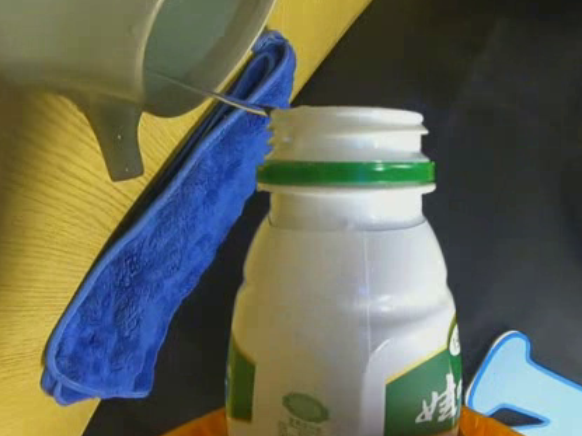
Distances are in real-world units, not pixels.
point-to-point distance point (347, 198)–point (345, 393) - 41mm
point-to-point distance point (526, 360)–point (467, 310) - 99mm
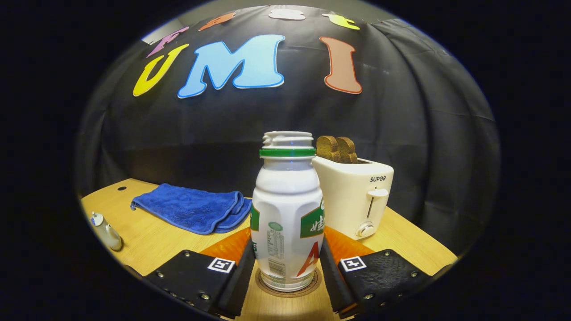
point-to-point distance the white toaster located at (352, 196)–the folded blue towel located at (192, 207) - 340mm
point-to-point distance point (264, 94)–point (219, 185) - 329mm
